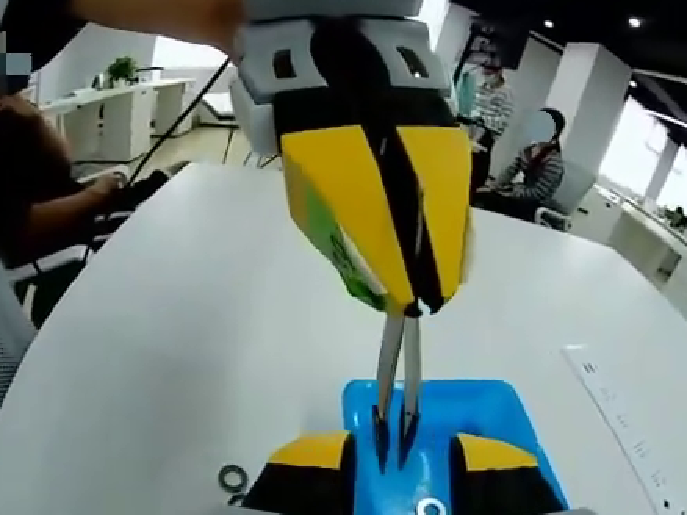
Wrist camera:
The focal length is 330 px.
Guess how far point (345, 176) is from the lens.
2.9 inches, roughly.
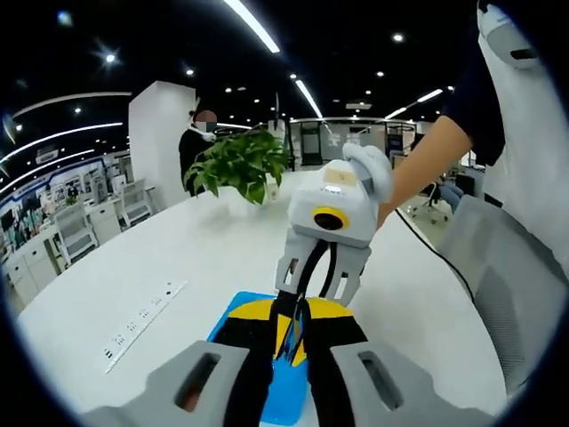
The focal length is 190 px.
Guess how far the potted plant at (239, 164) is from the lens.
22.9 inches, roughly.
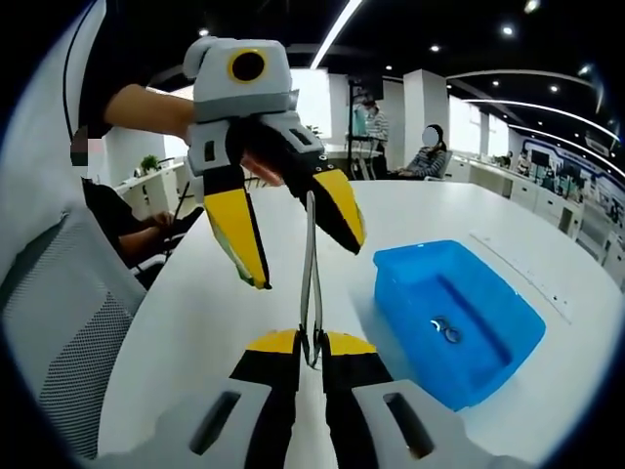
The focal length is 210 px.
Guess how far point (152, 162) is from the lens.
100.7 inches, roughly.
